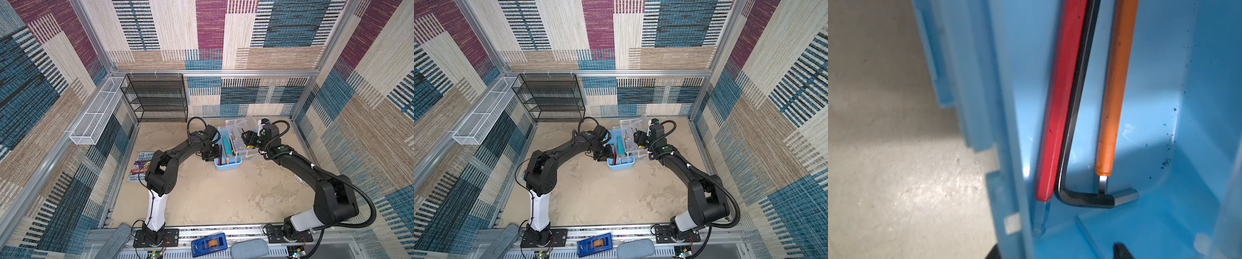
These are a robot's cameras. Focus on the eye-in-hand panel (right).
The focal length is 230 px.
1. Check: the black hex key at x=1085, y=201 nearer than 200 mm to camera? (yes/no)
yes
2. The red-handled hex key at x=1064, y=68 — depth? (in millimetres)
Approximately 118 mm.
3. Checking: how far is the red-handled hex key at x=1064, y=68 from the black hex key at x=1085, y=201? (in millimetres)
roughly 83 mm
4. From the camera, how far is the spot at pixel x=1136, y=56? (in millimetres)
Around 132 mm.
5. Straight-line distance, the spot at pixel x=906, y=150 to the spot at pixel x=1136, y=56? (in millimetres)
They're about 133 mm apart.
